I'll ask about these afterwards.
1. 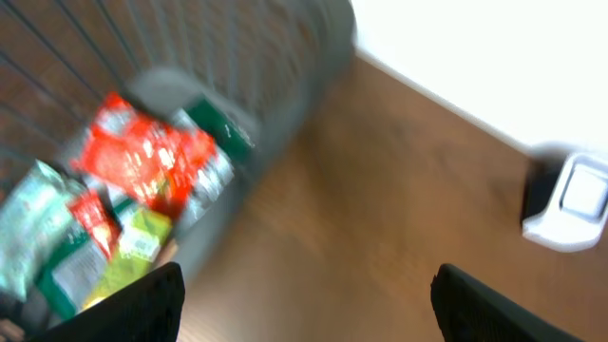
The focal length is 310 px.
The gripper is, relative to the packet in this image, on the right.
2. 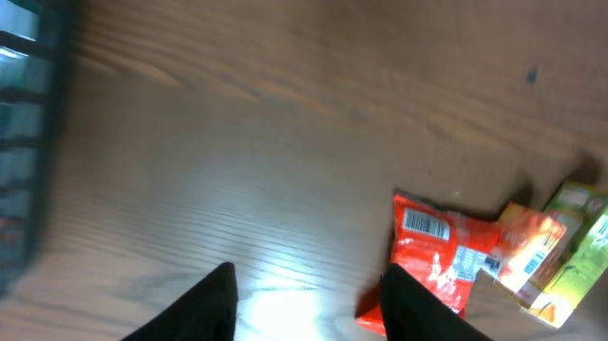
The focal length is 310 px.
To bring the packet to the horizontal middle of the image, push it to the left.
